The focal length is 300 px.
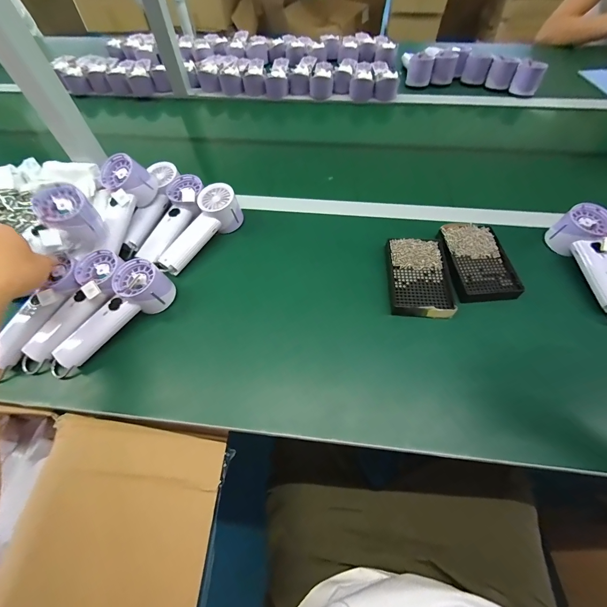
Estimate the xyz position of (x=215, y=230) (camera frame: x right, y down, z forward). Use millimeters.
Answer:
(-153, -127, 522)

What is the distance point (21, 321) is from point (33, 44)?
0.382 meters

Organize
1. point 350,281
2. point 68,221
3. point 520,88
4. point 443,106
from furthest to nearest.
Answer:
point 443,106
point 520,88
point 350,281
point 68,221

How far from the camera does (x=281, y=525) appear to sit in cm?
48.6

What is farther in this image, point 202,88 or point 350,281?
point 202,88

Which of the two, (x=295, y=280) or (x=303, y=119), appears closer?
(x=295, y=280)

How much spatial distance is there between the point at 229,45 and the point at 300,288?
2.856ft

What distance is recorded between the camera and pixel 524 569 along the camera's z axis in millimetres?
405

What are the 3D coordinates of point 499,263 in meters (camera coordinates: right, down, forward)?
(0.317, -0.065, 0.485)

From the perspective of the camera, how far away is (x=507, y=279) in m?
0.467

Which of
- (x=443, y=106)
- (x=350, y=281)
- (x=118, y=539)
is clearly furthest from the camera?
(x=443, y=106)

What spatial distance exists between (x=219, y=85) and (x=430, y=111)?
642mm

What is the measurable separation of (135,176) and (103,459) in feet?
1.391

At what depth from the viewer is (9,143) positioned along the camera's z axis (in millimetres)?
1539

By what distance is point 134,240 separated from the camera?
0.524 metres

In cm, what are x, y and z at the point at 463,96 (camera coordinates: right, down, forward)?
(45.6, -58.8, 85.1)

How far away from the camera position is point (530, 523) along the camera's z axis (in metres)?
0.439

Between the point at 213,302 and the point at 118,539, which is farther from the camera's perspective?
the point at 213,302

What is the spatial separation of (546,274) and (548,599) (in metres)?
0.448

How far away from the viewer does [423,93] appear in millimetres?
866

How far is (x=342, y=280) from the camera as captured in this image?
558 millimetres

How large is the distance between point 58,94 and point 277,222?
38.6cm

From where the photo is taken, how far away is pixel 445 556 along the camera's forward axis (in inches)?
15.80
